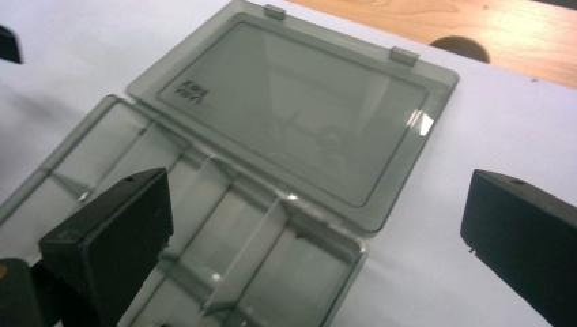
- What is the depth value of the point at (535, 173) (millimetres)? Answer in JSON.
- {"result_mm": 178}
- Find the depth of the point at (447, 126). Report lengths in millimetres. Answer in JSON.
- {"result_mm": 199}
- Which is further into the scene, the point at (406, 199) or the point at (538, 273)? Answer in JSON.
- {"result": "point at (406, 199)"}
- how far away is the point at (346, 229) from the camera in this shot
Report lengths in millimetres. Answer in JSON.
- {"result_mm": 181}
- How far does the camera sit from the point at (540, 44) (millimetres)? Answer in JSON.
- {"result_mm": 235}
- From where this photo was taken, how far away is the point at (264, 51) (millimetres)? Answer in JSON.
- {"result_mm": 250}
- Measure the point at (538, 273) to the point at (346, 229), straight line. Report lengths in millimetres. Answer in JSON.
- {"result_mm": 116}
